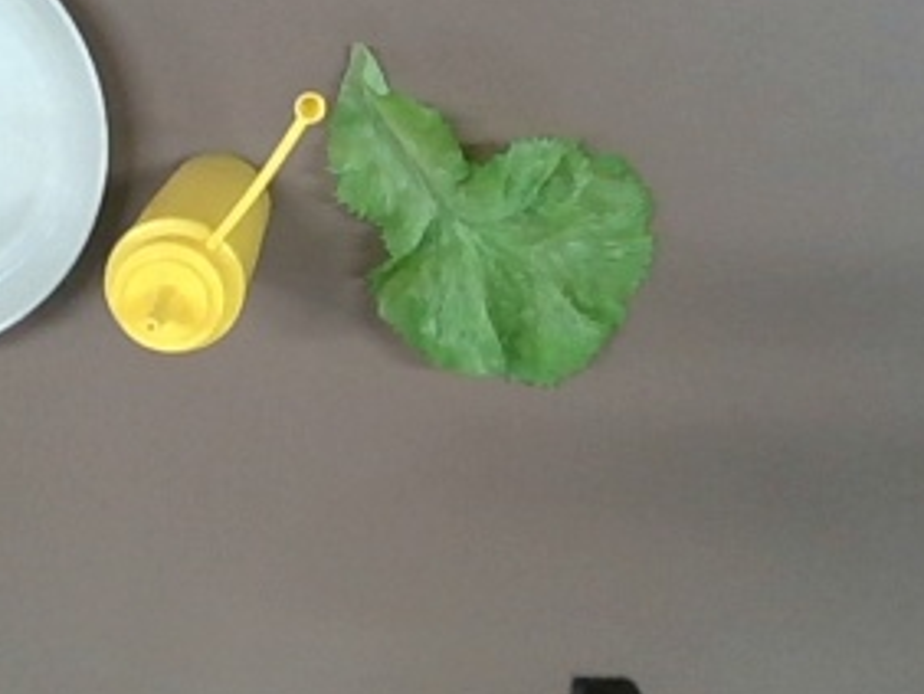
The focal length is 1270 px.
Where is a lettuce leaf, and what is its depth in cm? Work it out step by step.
Position in the image: (522, 250)
Edge pixels: (337, 178), (628, 305)
Size in pixels = √((628 − 337)² + (305 − 178)²) = 318 px
Physical size ≈ 13.9 cm
Distance = focal length × physical size ÷ size in pixels = 1270 × 13.9 ÷ 318 = 55.5 cm
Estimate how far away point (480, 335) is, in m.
0.550
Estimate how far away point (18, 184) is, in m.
0.558
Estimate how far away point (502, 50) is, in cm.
54.1
